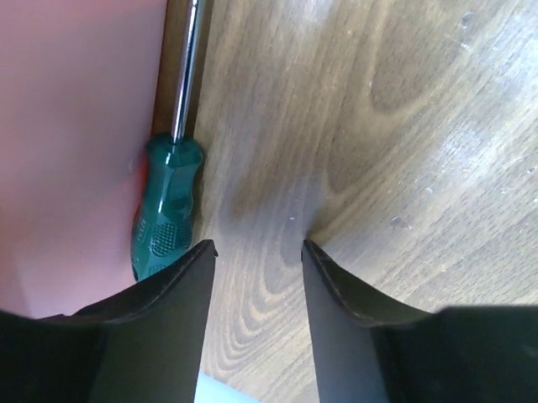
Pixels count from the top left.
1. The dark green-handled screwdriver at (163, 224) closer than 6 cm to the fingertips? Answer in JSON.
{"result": true}
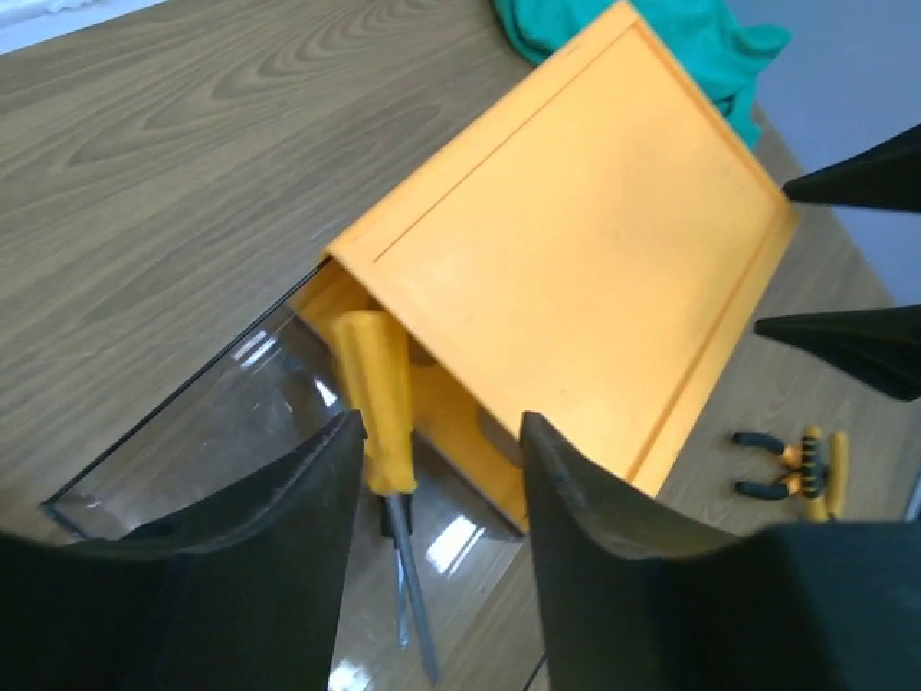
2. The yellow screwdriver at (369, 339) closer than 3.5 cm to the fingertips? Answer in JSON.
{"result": false}
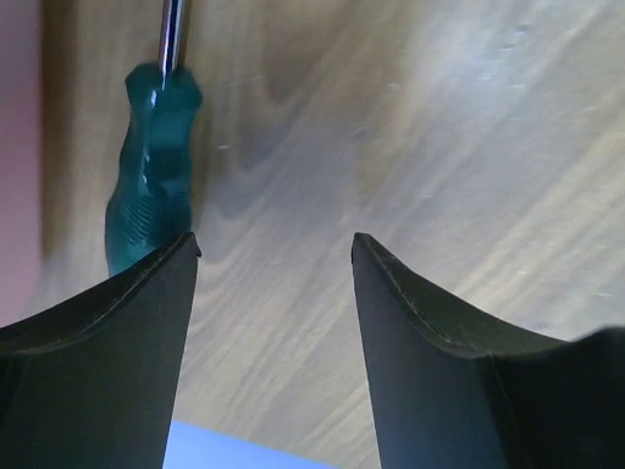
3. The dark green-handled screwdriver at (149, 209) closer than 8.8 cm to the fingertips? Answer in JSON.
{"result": true}
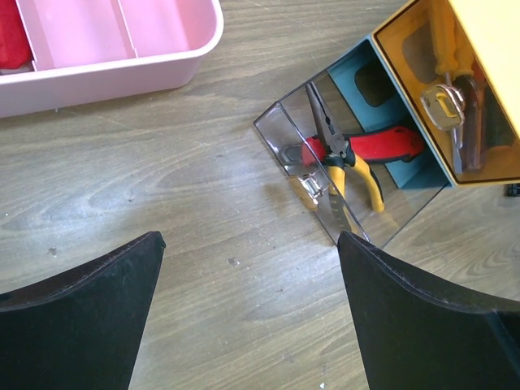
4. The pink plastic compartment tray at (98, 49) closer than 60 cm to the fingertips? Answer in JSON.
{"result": true}
